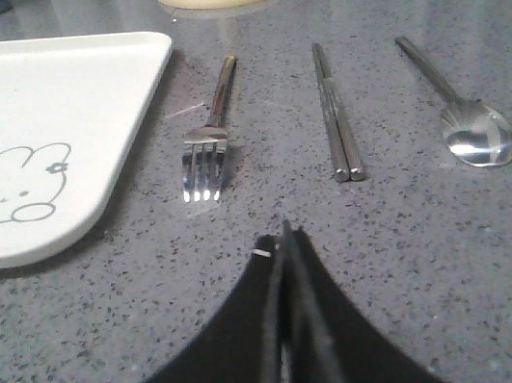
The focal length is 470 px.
Operator: Moving forward 0.1 meters along where it's aimed, does the hand stay short of the paired straight chopsticks near (335,117)? Return a boolean.
Robot: true
Operator: Is the oval-bowled spoon near (459,112) to the gripper's left or to its right?
Robot: right
Operator: quick check: the four-tined fork near (210,135) left or right of the tool tip
Robot: left
Operator: from the fingertips, is the smooth cream tray near (57,86) under 0.6 meters away
Return a boolean.
Robot: true
